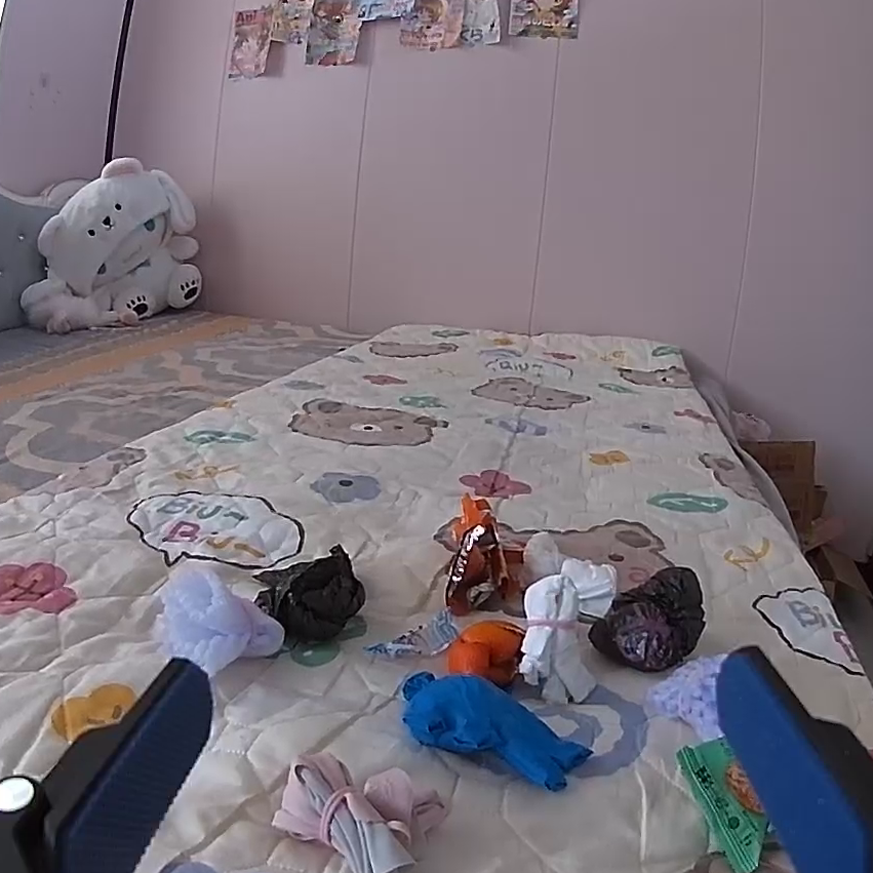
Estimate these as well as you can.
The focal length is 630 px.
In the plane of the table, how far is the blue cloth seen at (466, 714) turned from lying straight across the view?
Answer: about 23 deg
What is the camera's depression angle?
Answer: about 16 deg
